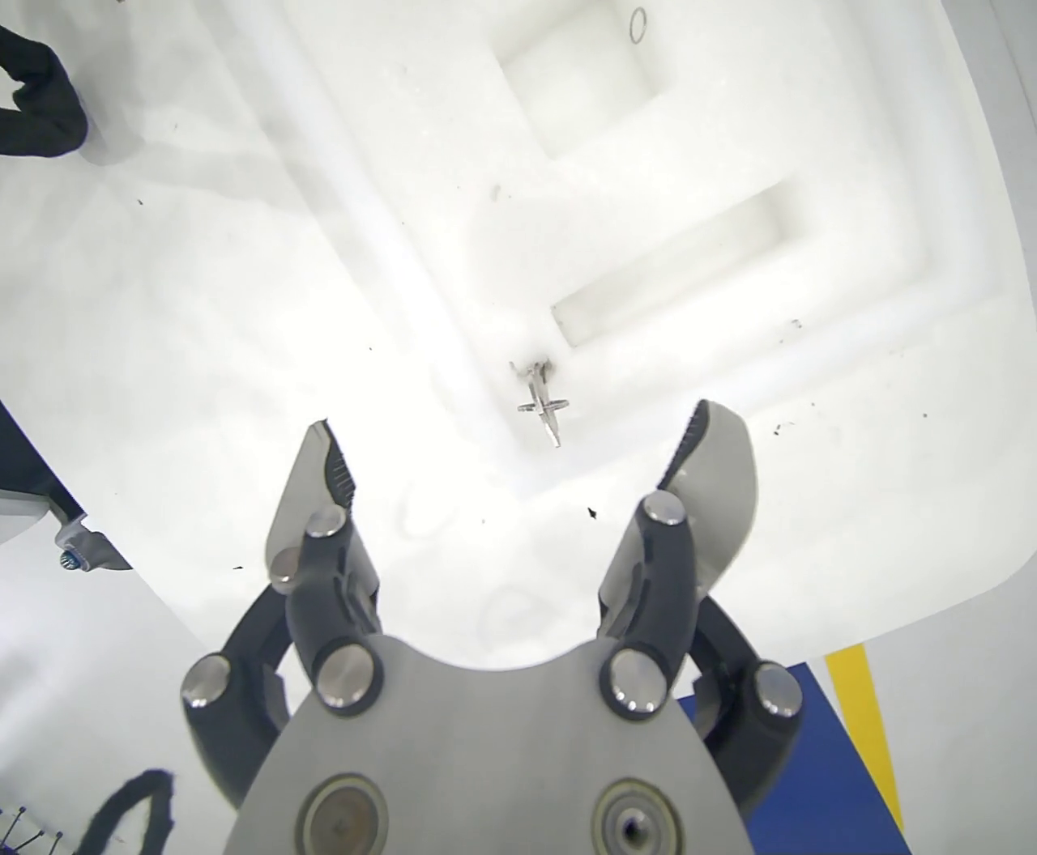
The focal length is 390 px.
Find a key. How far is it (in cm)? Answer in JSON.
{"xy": [544, 405], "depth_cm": 16.5}
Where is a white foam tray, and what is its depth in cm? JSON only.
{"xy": [728, 244], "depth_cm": 13.6}
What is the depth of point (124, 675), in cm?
144.4
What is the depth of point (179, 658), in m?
1.410
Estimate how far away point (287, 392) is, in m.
0.220
